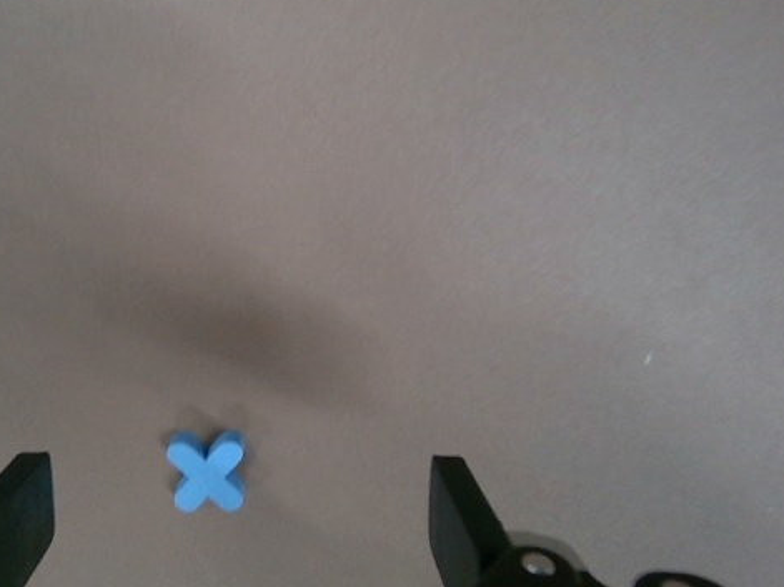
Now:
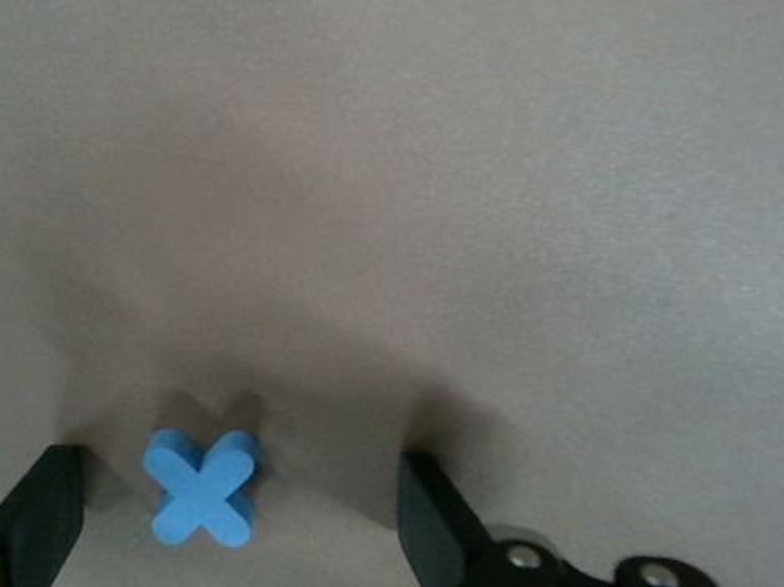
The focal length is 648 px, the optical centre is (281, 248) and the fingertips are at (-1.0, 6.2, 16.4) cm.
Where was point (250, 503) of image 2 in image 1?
[242, 479]
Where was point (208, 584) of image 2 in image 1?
[217, 539]
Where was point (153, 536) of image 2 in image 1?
[175, 506]
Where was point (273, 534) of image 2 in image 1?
[262, 500]
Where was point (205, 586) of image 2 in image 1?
[214, 541]
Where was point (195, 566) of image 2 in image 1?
[206, 526]
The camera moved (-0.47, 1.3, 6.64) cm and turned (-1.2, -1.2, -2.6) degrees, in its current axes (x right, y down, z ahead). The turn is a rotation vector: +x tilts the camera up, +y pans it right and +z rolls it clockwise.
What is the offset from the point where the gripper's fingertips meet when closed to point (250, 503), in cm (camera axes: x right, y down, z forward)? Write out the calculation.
Same point in image 1: (242, 479)
Lens distortion: small
Corrected for the turn = (242, 479) rotated by (1.2, 1.2, 2.6) degrees = (246, 462)
Parallax in y = 462 - 503 = -41 px
Pixels from centre = 462 - 248 = 214 px
Depth = (focal length * move down - pixels from centre * move ahead) / parallax = (648 * 1.3 - 214 * 6.64) / (-41) = (842.4 - 1420.96) / (-41) = -578.56 / (-41) = 14.1 cm
Right of the camera = (x - centre x) * depth / focal length = (250 - 281) * 14.1 / 648 = -0.7 cm
Down from the camera = (y - centre y) * depth / focal length = (503 - 248) * 14.1 / 648 = 5.5 cm
Offset = (right, down, depth) - fingertips = (-0.7, 5.5, 14.1) - (-1.0, 6.2, 16.4) = (0.3, -0.7, -2.3) cm
Is that point where the fingertips would close? yes
